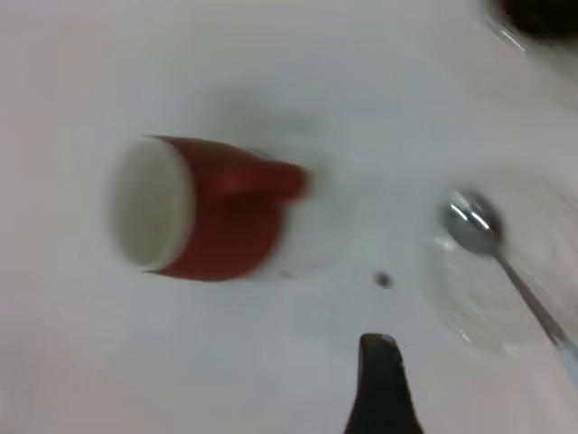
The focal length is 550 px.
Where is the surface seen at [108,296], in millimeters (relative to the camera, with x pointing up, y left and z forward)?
(-67, 159, 500)

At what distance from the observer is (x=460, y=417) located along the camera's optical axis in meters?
0.303

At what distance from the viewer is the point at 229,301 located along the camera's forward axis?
0.409 meters

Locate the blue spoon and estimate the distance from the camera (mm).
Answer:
(506,262), 290 mm

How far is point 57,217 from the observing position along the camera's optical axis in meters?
0.558

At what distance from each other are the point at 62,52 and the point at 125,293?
262mm

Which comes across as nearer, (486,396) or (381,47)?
(486,396)

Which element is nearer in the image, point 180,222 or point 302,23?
point 180,222

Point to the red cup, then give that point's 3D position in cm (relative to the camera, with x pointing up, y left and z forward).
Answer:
[217,221], at (0.0, 4.0, 32.3)

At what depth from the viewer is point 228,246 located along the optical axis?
337 mm

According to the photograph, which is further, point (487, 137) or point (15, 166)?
point (15, 166)

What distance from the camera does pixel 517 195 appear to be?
28.7 centimetres

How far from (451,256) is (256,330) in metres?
0.153

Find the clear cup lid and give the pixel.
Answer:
(470, 312)

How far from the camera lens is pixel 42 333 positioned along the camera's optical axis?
56.3cm

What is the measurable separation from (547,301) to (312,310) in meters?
0.143

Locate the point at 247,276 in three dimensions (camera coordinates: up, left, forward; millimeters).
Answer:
(-40, 27, 399)

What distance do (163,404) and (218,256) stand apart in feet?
0.584

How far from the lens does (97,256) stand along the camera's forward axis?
0.512 m

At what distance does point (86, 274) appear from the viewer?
52.2 cm
